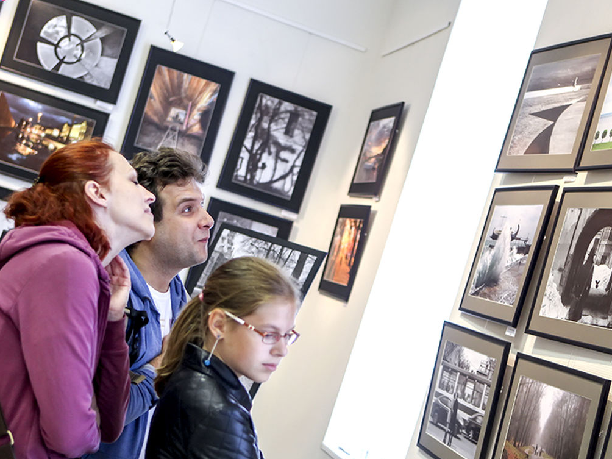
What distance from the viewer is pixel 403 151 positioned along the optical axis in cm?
588

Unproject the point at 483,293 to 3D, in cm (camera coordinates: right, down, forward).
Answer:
(86, 31, 399)

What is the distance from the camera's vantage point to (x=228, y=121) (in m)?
7.22

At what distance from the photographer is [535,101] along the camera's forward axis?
406 cm

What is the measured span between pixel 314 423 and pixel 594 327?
3164 mm

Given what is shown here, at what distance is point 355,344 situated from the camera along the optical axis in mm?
5576

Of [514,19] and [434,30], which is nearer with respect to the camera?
[514,19]

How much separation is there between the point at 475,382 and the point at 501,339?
0.25 m

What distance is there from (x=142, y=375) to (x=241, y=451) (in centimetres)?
64

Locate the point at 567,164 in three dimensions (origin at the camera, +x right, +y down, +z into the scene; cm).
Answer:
(114, -28, 359)

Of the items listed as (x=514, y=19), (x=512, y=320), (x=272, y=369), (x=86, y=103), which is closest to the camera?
(x=272, y=369)

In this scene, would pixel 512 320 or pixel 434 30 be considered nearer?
pixel 512 320

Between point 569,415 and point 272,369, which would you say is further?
point 569,415

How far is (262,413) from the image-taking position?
7.01 meters

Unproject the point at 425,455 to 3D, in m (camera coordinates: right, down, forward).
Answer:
(0.60, 1.14, 4.14)

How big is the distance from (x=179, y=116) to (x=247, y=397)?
5.05m

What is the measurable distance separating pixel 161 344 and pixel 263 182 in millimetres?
4350

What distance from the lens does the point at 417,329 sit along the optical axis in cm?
502

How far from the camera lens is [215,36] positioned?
7.24m

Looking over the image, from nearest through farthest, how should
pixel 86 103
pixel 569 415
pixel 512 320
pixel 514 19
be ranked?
1. pixel 569 415
2. pixel 512 320
3. pixel 514 19
4. pixel 86 103

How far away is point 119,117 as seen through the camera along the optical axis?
7.08 meters

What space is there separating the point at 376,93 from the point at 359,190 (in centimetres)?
102

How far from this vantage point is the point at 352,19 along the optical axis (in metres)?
7.44
